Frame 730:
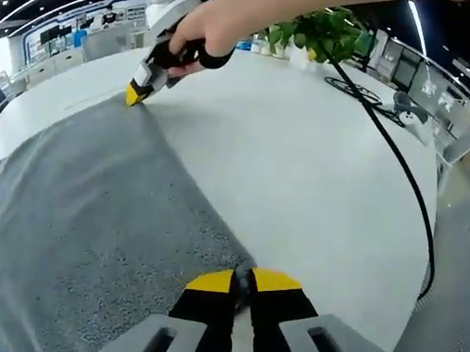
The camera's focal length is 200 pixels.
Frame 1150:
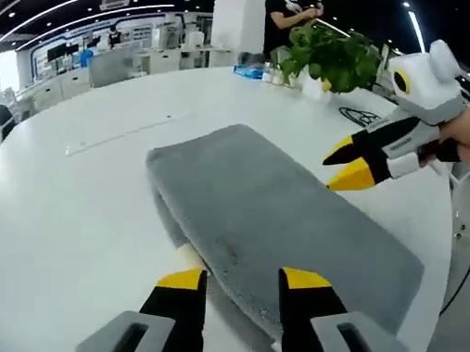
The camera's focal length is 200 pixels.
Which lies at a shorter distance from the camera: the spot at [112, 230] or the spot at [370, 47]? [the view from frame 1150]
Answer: the spot at [112, 230]
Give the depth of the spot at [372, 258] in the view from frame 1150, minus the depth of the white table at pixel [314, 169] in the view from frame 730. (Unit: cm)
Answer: -5.6 cm
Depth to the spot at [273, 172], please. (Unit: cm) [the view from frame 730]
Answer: 19.6 cm
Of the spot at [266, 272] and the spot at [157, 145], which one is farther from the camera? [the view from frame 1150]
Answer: the spot at [157, 145]
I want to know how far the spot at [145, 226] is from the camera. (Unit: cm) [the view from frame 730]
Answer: 13.5 cm
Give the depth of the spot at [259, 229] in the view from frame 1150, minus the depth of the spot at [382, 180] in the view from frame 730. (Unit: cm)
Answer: -3.6 cm
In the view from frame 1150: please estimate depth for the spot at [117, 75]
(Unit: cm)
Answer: 166.7 cm
